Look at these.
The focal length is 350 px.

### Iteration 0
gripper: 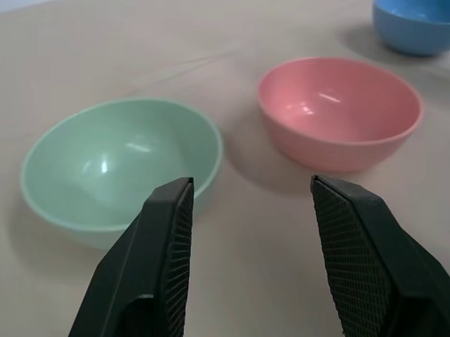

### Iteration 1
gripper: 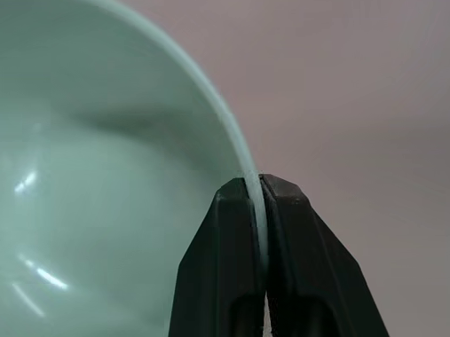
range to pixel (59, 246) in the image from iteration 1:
5.2 in
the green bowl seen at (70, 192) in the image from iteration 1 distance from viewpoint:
5.1 in
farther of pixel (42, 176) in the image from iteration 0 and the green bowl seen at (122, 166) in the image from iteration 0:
the green bowl seen at (122, 166) in the image from iteration 0
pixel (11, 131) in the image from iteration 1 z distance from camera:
4.8 in
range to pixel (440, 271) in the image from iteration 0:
2.5 in
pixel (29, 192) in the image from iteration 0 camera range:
8.3 in
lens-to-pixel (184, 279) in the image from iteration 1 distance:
2.5 in
